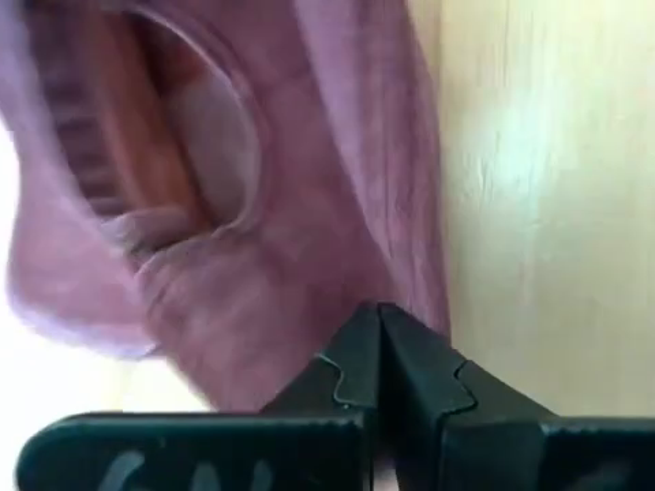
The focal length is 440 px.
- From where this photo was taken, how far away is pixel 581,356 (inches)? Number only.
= 4.4
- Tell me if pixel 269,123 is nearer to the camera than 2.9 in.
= No
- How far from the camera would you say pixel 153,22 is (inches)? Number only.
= 5.4
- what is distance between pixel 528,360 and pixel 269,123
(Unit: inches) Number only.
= 3.9
